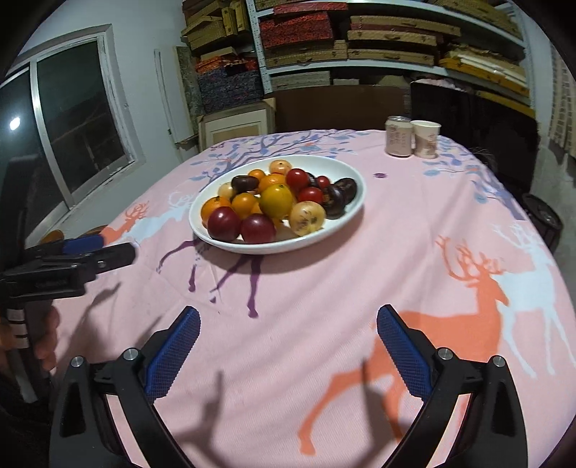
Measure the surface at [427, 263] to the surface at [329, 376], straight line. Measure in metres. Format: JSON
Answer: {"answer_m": 0.142}
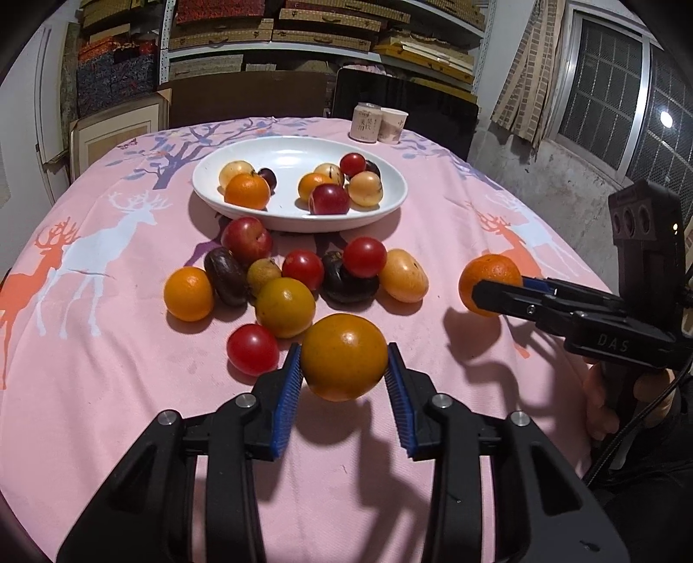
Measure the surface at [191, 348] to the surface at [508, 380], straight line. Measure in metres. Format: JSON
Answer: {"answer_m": 0.223}
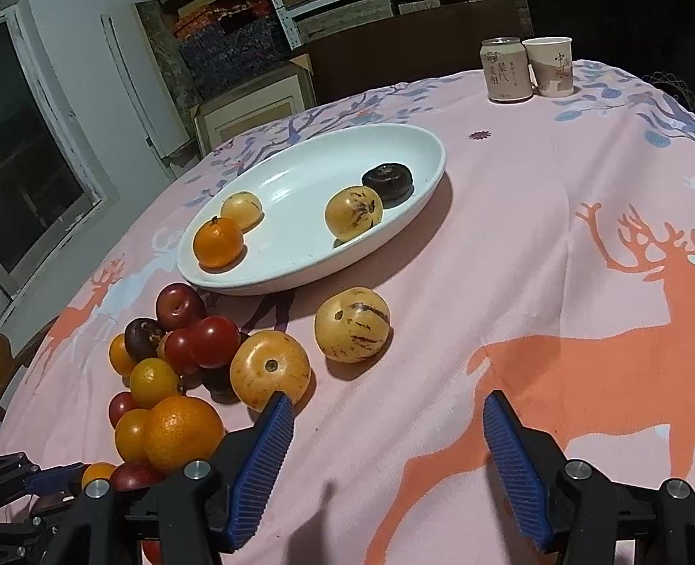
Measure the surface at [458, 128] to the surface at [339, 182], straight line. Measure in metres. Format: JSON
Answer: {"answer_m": 0.166}
